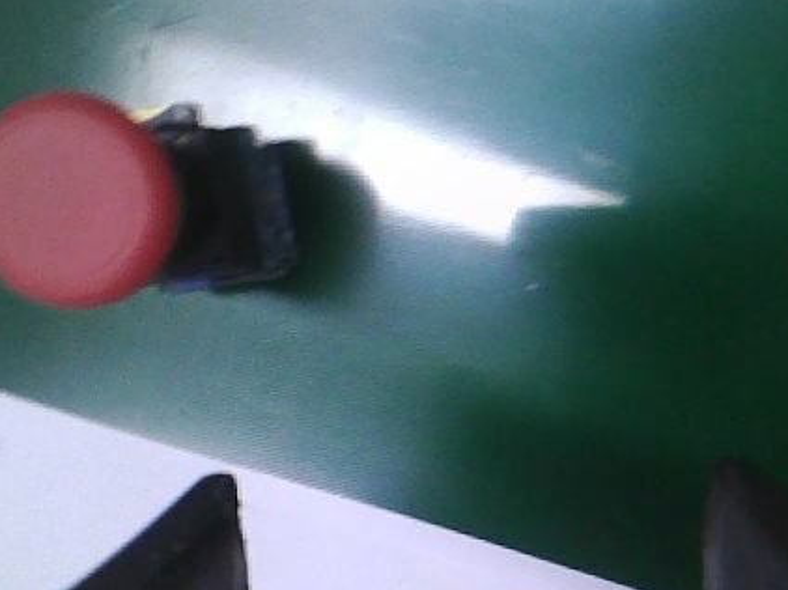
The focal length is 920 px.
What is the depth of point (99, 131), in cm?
12.7
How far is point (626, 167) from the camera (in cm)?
21.8
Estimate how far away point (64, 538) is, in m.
0.321
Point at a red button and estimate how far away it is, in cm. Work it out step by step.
Position in the image: (71, 198)
Edges: (71, 94), (71, 307)
Span in the image = 307 - 94 = 213 px
True span ≈ 3.0 cm
Distance = focal length · true span / span in the image = 920 · 3.0 / 213 = 13.0 cm
